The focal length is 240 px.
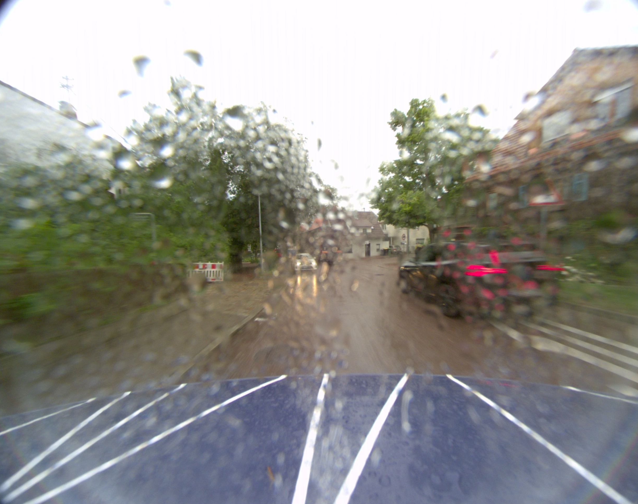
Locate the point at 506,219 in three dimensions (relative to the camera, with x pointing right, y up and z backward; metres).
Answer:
(10.46, 1.83, -12.92)

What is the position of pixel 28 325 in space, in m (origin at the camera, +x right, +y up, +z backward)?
(-3.41, -0.86, -2.93)

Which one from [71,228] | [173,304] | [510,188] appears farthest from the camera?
[510,188]

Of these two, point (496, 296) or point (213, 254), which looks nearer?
point (496, 296)

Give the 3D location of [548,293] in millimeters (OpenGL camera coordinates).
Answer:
(3432, -623, -3421)

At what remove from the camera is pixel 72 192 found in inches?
457

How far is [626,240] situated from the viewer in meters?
8.17

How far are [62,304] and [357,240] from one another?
107ft

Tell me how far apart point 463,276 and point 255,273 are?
17722 millimetres

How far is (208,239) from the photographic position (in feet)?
41.6

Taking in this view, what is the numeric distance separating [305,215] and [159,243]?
28.7 feet

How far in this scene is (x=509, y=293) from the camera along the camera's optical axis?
3.52m

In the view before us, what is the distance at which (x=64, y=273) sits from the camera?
11.6ft

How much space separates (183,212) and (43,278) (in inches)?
389

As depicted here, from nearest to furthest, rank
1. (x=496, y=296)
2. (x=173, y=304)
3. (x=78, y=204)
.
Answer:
(x=496, y=296), (x=173, y=304), (x=78, y=204)

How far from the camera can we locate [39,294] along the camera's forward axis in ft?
10.7

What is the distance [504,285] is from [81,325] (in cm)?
648

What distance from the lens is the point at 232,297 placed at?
9.23 m

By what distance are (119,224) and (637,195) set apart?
67.9 feet

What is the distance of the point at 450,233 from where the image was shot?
17.4 m

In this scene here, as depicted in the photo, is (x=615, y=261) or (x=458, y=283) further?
(x=615, y=261)

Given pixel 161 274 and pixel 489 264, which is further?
pixel 161 274

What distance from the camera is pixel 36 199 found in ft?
33.3
